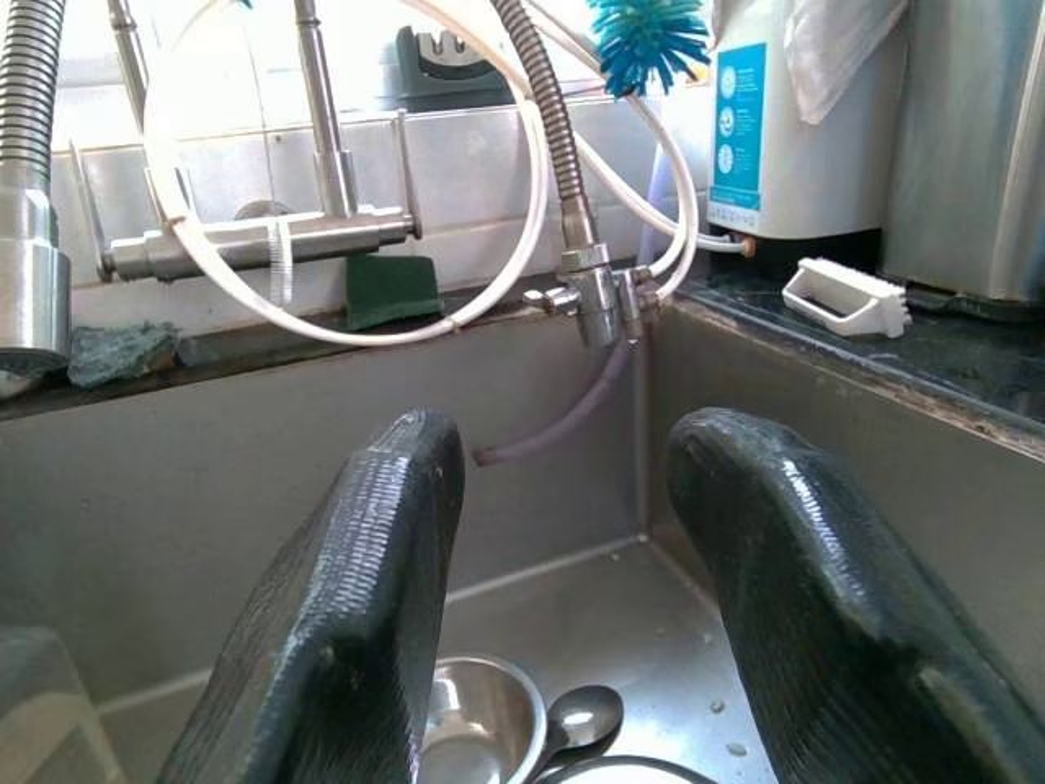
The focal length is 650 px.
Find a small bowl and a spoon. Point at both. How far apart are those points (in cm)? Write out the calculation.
Small bowl: at (487, 722), depth ≈ 38.5 cm
Spoon: at (585, 714), depth ≈ 39.9 cm
Gap across the image ≈ 6.0 cm
Depth gap = 39.9 − 38.5 = 1.4 cm
Straight-line distance = √(gap across the image² + depth gap²) = √(6.0² + 1.4²) = 6.2 cm
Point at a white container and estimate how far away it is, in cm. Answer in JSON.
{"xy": [789, 178], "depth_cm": 40.6}
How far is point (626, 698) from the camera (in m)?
0.411
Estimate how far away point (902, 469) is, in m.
0.290
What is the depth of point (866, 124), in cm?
38.7
